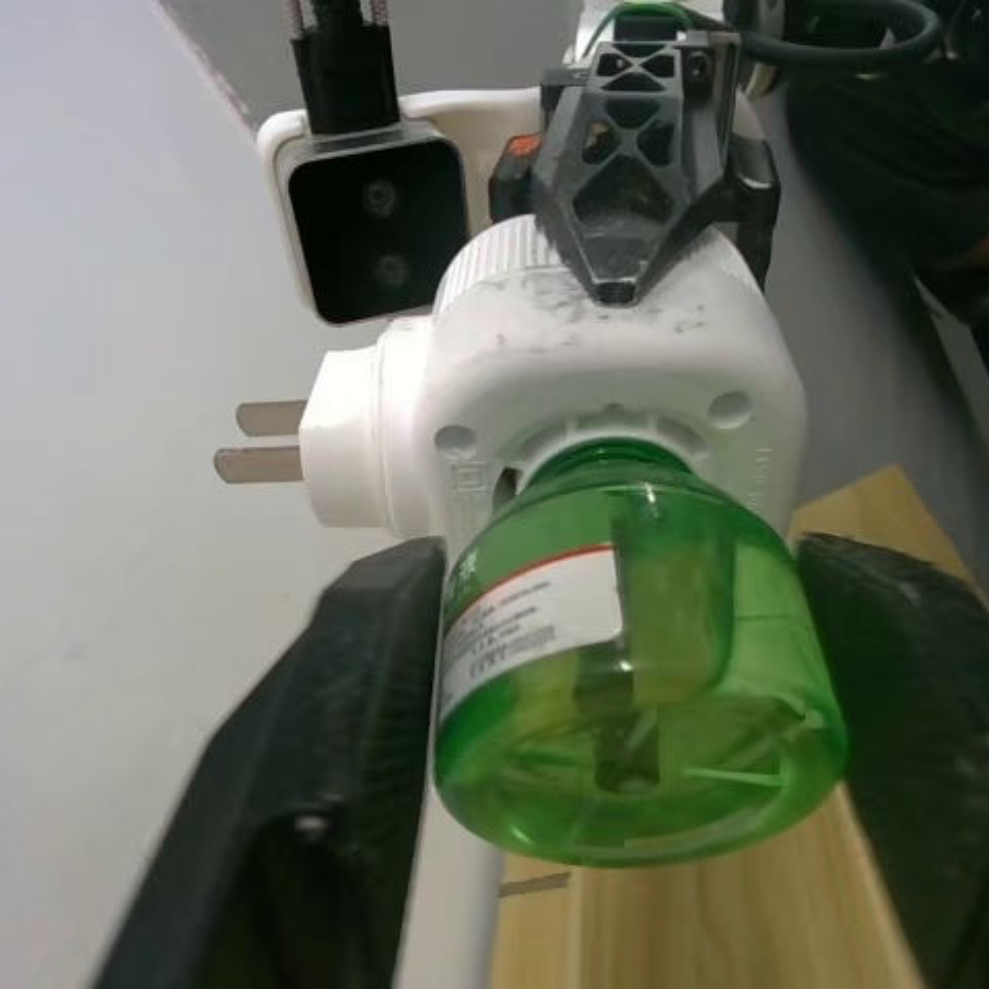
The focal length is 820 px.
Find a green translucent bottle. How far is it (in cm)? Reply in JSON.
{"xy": [637, 709], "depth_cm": 7.3}
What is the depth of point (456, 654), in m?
0.08
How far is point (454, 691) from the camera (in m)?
0.08
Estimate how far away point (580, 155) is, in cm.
12.3
